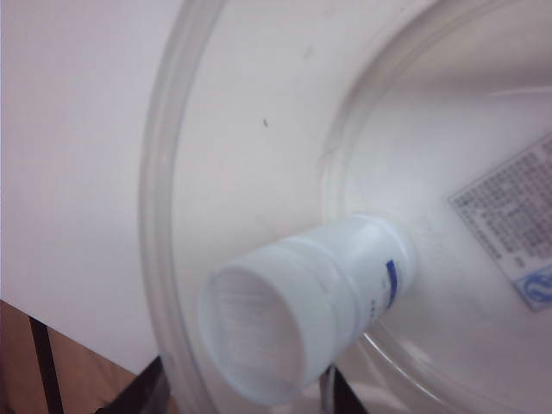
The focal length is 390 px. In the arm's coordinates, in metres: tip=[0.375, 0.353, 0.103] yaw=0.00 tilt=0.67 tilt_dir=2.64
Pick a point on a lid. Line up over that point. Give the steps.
Lid: pixel (401, 111)
Going straight down, the gripper lands at: (244, 358)
Error right in the image ≈ 0.015 m
Error up in the image ≈ 0.059 m
Image right, in the arm's axes = (cos(yaw), sin(yaw)) = (cos(0.00), sin(0.00)) = (1.000, 0.000)
Image up, in the arm's axes = (-sin(yaw), cos(yaw)) = (0.000, 1.000)
Move = error right · image right + error up · image up = 0.015 · (1.000, 0.000) + 0.059 · (0.000, 1.000) = (0.015, 0.059) m
Goal = tip + move = (0.375, 0.353) + (0.015, 0.059) = (0.390, 0.412) m
Distance to move = √(0.015² + 0.059²) = 0.061 m
Lined up before the move (within 0.02 m)? 0.061 ≥ 0.02, so no
